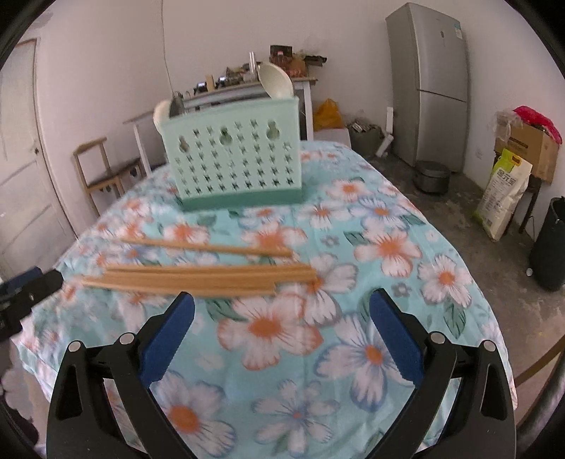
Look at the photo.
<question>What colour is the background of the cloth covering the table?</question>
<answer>The cloth has a light blue background.</answer>
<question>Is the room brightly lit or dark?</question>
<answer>The room is brightly lit, with the table clearly visible.</answer>
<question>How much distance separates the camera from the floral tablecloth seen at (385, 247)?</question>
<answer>roughly 19.6 centimeters</answer>
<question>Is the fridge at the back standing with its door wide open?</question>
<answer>No, the fridge at the back is closed.</answer>
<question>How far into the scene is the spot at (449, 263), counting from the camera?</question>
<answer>roughly 16.6 centimeters</answer>
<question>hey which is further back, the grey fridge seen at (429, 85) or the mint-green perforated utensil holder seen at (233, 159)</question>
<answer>the grey fridge</answer>
